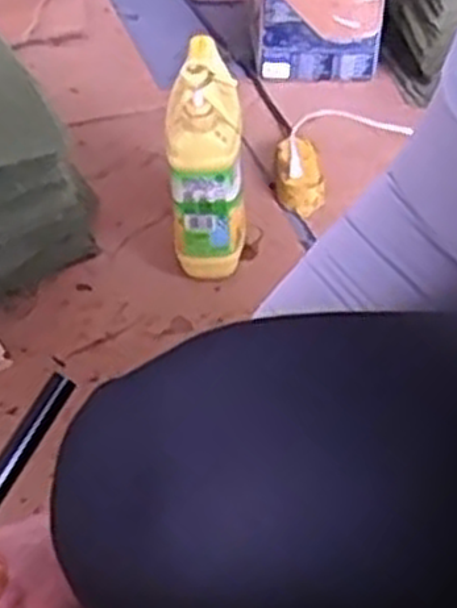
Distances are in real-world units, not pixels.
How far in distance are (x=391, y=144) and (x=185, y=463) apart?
1.02 meters

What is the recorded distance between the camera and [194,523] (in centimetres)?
27.4

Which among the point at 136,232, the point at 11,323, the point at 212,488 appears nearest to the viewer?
the point at 212,488

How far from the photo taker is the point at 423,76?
133.3 cm

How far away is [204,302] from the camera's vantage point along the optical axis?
103.9 centimetres

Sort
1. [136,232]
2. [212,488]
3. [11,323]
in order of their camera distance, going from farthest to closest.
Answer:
1. [136,232]
2. [11,323]
3. [212,488]

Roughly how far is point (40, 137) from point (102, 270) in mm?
188

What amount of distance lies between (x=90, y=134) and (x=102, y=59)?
0.20m

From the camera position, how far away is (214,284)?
1052mm

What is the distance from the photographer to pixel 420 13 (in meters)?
1.31

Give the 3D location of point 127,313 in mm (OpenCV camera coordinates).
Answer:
(-107, 11, 1023)

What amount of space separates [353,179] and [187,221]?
0.34 m

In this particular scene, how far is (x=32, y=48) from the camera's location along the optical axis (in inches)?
56.83

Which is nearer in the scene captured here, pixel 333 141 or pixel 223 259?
pixel 223 259

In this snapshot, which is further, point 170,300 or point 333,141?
point 333,141

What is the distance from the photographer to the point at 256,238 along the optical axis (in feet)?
3.66

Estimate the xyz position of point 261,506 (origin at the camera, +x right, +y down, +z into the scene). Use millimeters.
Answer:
(10, 62, 290)

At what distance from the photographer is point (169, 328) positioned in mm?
1012

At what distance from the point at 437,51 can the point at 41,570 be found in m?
1.04

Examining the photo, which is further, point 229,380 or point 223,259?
point 223,259

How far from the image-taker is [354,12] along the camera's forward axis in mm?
1307

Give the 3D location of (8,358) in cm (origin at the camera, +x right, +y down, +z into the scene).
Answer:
(-21.9, 5.5, 96.0)

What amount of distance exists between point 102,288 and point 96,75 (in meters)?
0.46
